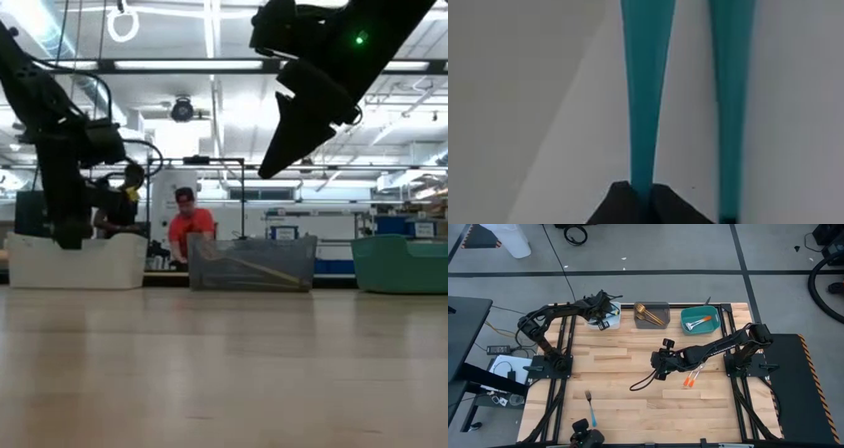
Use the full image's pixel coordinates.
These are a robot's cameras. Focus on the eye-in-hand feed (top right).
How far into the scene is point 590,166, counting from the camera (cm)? about 15.1 centimeters
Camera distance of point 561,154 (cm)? about 15.4 centimeters
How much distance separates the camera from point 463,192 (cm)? about 13.1 centimeters
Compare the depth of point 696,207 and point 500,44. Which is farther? point 696,207
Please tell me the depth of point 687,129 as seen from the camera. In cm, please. about 13.8 centimeters
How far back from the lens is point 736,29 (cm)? about 13.0 centimeters
